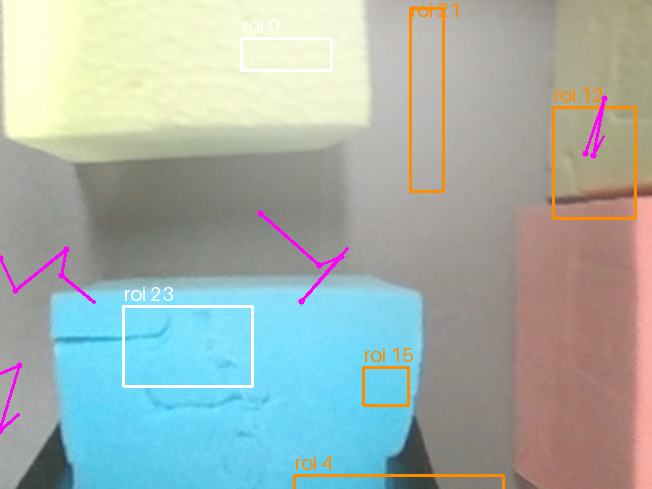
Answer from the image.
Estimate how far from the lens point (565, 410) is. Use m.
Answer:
0.177 m
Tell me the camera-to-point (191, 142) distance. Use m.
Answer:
0.147 m
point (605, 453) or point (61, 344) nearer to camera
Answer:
point (61, 344)
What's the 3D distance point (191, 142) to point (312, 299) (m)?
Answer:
0.035 m
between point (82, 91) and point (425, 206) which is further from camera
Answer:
point (425, 206)
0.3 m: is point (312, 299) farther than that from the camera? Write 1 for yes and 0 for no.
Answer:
0
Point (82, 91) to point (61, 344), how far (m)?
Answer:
0.041 m
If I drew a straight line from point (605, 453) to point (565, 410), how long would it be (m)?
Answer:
0.019 m
